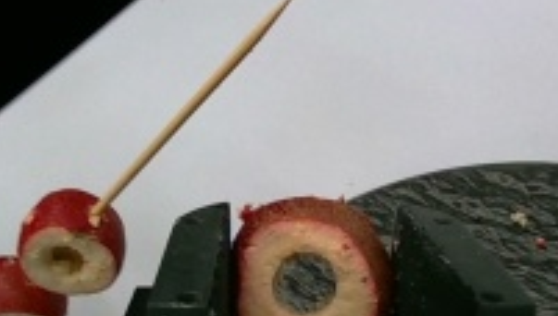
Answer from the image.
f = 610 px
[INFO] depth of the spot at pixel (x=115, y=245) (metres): 0.16
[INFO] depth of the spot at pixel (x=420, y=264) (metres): 0.09
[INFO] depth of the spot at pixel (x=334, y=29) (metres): 0.35
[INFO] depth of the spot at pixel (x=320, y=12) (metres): 0.36
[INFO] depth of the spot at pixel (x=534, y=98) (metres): 0.25
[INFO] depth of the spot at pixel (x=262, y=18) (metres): 0.38
